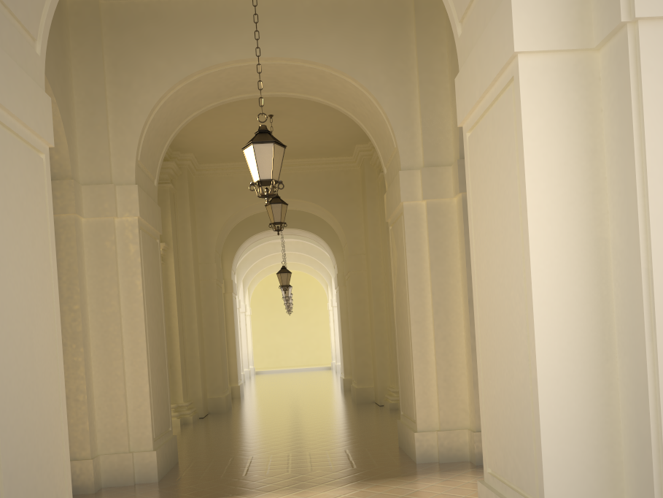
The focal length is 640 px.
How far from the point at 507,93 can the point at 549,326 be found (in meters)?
1.67

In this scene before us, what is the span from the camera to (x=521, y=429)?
4500mm

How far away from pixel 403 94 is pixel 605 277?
5.41 metres

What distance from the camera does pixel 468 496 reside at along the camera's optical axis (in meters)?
6.52

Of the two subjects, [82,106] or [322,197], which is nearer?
[82,106]

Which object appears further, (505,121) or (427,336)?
(427,336)

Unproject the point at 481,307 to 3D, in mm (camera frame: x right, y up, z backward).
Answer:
(1273, -495, -5444)

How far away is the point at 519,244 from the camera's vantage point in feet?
14.8

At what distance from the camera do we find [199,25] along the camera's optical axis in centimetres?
914

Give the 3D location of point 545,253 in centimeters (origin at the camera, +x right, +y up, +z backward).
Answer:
(142, -3, -433)

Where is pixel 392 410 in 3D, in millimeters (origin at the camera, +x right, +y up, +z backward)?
(1449, -3812, -14865)

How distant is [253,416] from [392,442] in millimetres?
5864

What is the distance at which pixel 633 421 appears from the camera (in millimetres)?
4034

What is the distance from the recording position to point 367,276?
17.1 m

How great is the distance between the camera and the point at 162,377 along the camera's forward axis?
30.5 ft

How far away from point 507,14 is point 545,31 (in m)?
0.29

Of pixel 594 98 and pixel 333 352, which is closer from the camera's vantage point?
pixel 594 98

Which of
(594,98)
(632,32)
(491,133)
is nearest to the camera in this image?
(632,32)

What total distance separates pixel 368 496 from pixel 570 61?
4674mm

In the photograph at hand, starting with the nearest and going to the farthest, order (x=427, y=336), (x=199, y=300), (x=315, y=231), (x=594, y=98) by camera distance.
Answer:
(x=594, y=98) → (x=427, y=336) → (x=199, y=300) → (x=315, y=231)

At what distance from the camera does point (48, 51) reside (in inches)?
315

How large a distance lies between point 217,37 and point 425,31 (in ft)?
9.21

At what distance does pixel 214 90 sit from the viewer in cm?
986
